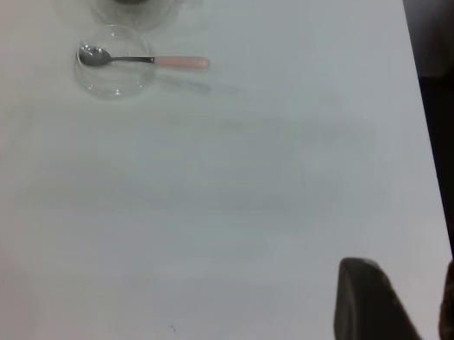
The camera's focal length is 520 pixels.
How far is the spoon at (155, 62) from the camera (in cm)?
54.4
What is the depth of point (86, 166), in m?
0.50
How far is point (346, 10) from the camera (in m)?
0.61
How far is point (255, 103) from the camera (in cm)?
54.3
